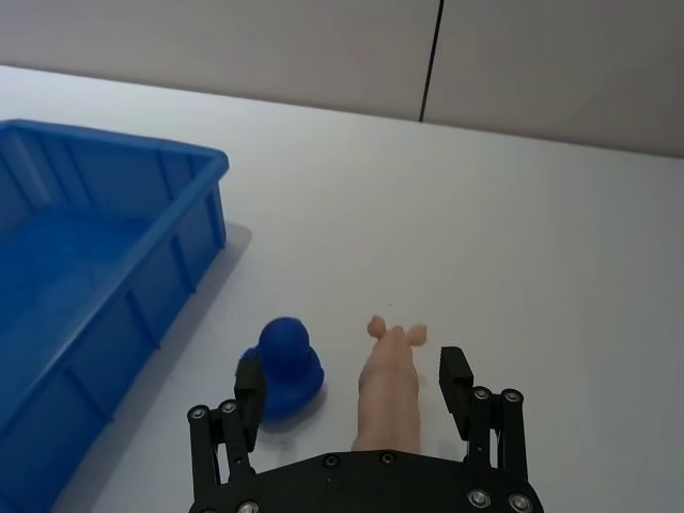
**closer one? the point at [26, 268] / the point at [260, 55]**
The point at [26, 268].

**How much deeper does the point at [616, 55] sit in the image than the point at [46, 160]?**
9.4 centimeters.

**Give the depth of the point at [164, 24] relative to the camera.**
48.9 centimeters.

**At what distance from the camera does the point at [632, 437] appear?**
22.4 centimeters.

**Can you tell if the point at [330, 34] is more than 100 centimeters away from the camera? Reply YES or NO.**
NO.

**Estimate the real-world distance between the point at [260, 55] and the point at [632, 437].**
49.5 centimeters.

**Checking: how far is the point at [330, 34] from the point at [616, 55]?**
29.0 centimeters.

